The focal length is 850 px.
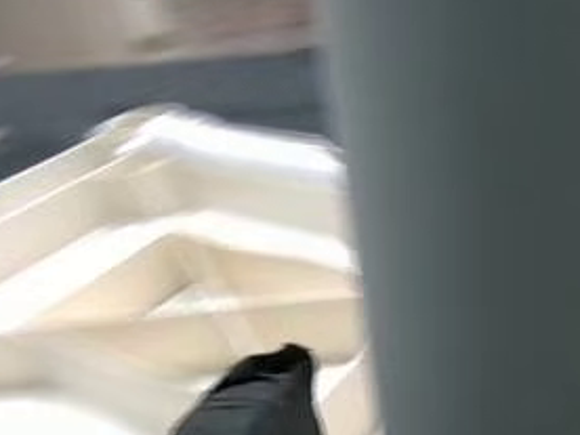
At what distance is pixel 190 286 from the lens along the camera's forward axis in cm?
44.9

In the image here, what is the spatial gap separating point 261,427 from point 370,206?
3.2 centimetres

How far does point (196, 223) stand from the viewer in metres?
0.517

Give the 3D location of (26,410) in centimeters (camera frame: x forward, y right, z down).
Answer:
(37.6, -11.1, 8.3)

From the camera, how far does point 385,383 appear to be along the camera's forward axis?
0.062 m

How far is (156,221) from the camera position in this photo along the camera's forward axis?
0.533 metres

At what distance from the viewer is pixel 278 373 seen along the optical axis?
95mm

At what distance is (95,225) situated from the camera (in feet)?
1.759

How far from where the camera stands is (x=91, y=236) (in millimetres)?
529

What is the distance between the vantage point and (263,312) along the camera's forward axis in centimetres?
37.5

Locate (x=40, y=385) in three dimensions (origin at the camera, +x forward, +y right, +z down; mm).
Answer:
(392, -109, 75)

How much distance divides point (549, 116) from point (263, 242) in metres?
0.418

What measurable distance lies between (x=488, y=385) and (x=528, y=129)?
1.7 centimetres

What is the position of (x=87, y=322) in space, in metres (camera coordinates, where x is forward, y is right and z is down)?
(0.392, -0.089, 0.047)

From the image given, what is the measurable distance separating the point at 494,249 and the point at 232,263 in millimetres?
387

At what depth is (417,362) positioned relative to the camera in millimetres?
58
